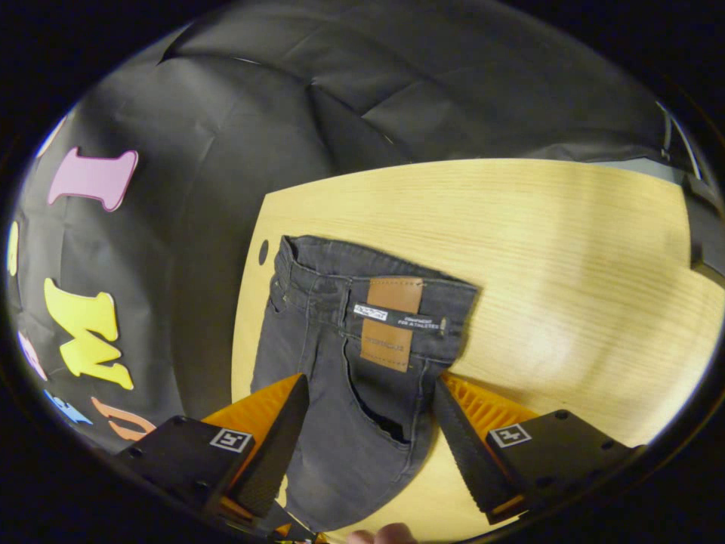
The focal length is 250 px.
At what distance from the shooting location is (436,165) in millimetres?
173

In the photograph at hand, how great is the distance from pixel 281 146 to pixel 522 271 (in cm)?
63.5

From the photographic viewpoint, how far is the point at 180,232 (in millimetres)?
422

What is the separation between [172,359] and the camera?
1.399 ft

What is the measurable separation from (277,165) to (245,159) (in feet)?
0.298

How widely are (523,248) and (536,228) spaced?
17mm

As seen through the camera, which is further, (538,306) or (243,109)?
(243,109)

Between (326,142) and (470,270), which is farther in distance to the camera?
(326,142)

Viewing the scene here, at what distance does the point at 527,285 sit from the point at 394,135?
0.827 m

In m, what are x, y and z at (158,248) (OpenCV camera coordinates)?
(-0.442, -0.062, 0.384)

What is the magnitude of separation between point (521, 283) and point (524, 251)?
0.073 ft

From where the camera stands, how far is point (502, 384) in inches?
4.59

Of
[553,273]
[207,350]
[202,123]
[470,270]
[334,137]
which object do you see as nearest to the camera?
[553,273]

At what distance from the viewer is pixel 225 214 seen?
1.631 feet

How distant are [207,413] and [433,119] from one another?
4.202 ft

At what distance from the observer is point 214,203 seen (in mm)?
471

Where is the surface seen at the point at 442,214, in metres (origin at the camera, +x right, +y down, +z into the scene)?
(0.058, -0.048, 0.165)

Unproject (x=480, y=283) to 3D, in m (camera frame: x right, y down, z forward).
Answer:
(0.074, 0.008, 0.140)

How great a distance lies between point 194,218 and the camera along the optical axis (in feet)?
1.455

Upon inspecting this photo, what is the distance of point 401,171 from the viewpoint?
198mm

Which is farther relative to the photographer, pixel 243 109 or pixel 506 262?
pixel 243 109

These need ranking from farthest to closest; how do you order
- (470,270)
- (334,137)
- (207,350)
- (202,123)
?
(334,137)
(207,350)
(202,123)
(470,270)

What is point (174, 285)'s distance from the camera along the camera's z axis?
1.406 ft
